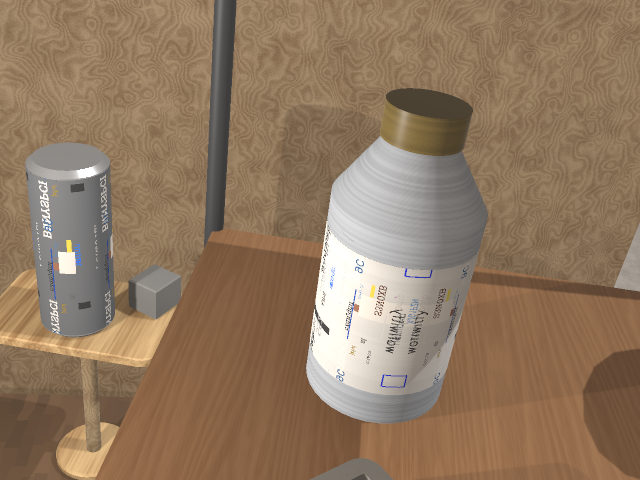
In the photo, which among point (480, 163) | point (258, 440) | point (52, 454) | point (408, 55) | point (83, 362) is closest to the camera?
point (258, 440)

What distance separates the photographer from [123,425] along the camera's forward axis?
0.845ft

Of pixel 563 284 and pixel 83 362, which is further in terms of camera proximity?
pixel 83 362

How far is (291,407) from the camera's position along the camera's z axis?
0.28 metres

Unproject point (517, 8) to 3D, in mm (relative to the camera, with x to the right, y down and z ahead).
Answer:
(238, -278, 840)

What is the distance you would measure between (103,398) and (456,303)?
0.51m

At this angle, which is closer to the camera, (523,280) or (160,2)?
(523,280)

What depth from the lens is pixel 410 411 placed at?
0.28 m

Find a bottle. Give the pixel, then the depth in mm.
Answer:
(397, 262), 237 mm

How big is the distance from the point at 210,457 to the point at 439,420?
92 millimetres

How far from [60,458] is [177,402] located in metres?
0.39

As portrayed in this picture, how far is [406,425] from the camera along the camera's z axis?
0.902 ft

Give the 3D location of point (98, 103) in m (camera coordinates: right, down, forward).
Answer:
(-0.272, -0.168, 0.857)

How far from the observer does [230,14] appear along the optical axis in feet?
1.08

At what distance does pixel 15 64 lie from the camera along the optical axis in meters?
0.82

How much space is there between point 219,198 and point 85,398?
28.8 cm

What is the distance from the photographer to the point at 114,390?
3.584 feet

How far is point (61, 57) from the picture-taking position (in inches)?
32.49
